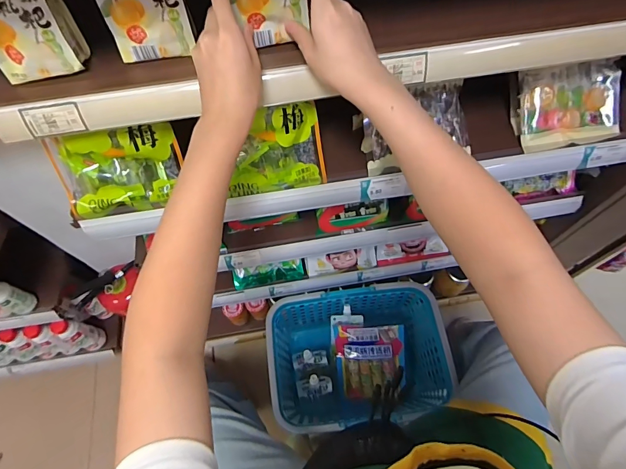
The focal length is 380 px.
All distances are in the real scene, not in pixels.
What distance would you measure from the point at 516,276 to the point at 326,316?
2.203ft

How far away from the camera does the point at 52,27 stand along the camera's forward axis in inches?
15.16

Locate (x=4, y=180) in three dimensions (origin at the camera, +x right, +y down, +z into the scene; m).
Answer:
(-0.568, -0.099, 0.689)

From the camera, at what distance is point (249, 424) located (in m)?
0.705

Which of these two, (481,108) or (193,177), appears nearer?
(193,177)

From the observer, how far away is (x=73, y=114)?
42.2 centimetres

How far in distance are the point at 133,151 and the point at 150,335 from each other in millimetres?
281

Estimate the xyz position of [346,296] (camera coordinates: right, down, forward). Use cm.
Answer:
(8.0, 15.1, 91.8)

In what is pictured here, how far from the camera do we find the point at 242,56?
372 millimetres

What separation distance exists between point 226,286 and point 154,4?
0.642 metres

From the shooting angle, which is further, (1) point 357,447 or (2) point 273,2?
(1) point 357,447

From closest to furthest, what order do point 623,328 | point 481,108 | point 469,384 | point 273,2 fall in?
point 273,2
point 481,108
point 469,384
point 623,328

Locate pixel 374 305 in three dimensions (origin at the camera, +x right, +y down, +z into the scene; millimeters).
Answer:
(156, 180, 965)

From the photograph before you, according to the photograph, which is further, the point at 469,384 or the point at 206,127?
the point at 469,384

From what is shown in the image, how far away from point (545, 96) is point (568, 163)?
4.43 inches

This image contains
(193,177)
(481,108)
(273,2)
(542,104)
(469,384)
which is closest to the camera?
(193,177)

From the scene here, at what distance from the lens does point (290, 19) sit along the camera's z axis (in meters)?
0.418

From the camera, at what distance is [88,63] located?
442 millimetres

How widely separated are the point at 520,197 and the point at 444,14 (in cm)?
46.0

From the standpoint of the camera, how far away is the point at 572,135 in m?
0.586

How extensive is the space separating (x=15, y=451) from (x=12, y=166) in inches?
38.16

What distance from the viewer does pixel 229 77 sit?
0.370 metres

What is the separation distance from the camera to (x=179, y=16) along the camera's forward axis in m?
0.403
